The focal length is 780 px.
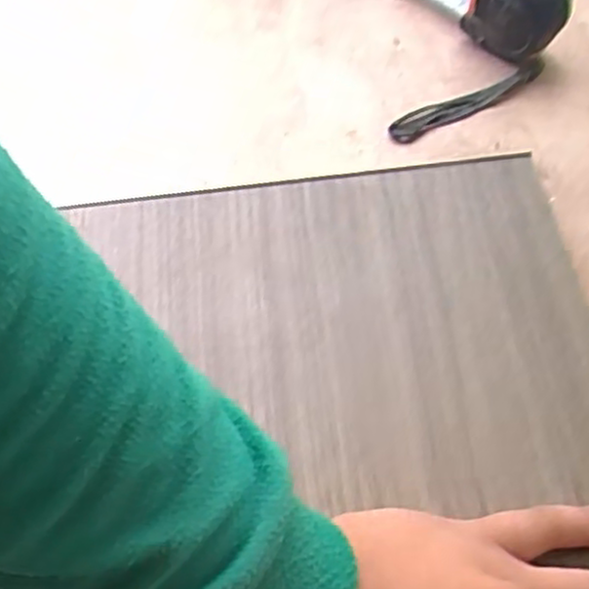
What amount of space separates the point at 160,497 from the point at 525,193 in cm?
28.6

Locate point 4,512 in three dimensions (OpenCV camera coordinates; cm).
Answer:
(-6.7, 5.0, 17.9)

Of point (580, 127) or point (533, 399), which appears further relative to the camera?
point (580, 127)

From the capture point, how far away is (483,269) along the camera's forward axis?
1.284ft

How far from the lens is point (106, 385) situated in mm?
188

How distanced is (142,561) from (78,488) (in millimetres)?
27

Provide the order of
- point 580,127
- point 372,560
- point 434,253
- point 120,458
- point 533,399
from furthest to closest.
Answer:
point 580,127 → point 434,253 → point 533,399 → point 372,560 → point 120,458

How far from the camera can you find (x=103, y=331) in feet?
0.622

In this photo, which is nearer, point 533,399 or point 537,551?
point 537,551

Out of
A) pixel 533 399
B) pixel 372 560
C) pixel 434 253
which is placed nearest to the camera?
pixel 372 560

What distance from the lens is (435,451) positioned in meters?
0.341

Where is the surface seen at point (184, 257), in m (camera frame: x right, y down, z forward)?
(-0.057, -0.019, 0.400)

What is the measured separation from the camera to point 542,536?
0.980 ft

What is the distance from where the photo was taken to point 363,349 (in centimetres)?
36.6

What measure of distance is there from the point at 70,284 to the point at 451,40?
409 mm

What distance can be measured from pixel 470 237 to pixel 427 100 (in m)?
0.117

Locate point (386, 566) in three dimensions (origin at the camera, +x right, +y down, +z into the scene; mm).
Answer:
(32, 94, 274)

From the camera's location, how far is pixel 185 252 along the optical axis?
0.403 m

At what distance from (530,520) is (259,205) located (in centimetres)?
20.9

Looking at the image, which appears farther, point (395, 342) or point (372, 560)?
point (395, 342)

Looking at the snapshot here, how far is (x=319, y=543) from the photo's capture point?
0.251m

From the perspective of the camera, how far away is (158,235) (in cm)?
40.7

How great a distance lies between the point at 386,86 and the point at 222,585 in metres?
0.359
